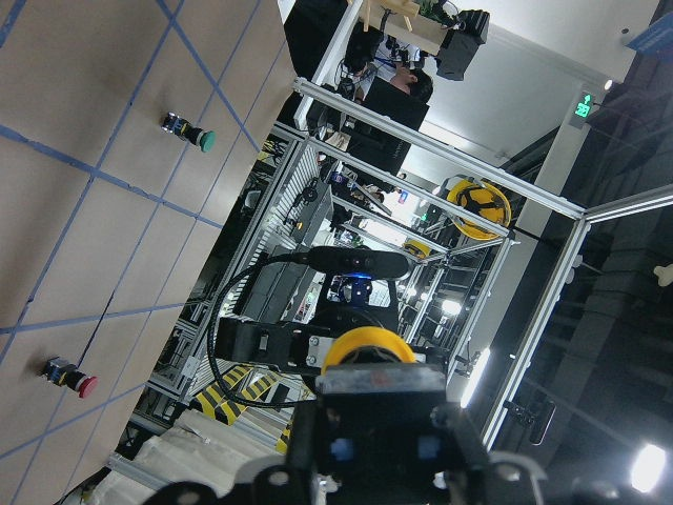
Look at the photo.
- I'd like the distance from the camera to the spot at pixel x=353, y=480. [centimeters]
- That's 14.0 centimeters.
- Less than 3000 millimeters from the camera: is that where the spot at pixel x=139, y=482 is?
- Yes
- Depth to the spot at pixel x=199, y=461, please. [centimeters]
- About 213.3 centimeters.
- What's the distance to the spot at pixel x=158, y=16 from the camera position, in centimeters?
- I'd say 64.9 centimeters.
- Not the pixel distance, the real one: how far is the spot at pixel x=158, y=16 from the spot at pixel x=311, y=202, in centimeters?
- Estimated: 194.4 centimeters.
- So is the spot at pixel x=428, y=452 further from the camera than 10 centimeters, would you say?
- Yes
